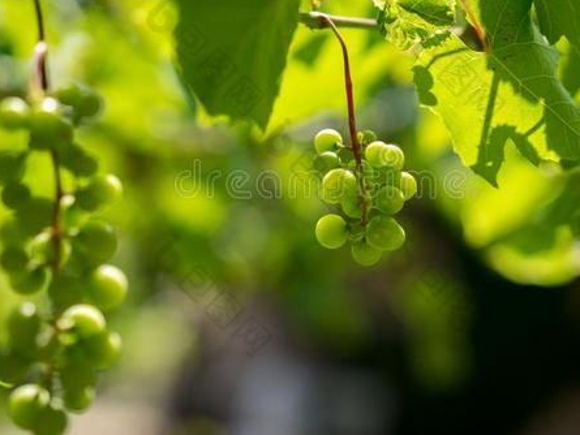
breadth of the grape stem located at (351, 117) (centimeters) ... 0.3
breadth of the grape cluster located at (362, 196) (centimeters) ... 3.1
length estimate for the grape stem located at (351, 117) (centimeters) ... 7.1
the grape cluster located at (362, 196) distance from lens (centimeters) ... 47.7
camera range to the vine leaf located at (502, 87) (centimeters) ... 49.8
